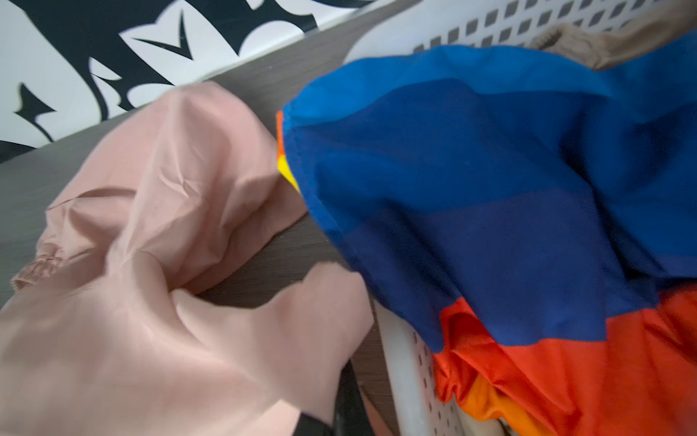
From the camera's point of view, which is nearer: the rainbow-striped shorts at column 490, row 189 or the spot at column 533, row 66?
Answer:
The nearer one is the rainbow-striped shorts at column 490, row 189.
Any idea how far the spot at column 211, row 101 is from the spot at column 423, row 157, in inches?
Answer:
Somewhere around 10 inches.
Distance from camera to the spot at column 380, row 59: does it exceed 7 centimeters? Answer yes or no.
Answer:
yes
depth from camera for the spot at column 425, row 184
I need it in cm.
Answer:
The spot at column 425, row 184 sits about 12 centimeters away.
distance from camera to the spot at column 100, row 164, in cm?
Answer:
I'd say 32 centimeters.
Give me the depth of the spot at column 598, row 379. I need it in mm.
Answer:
Its depth is about 109 millimeters.
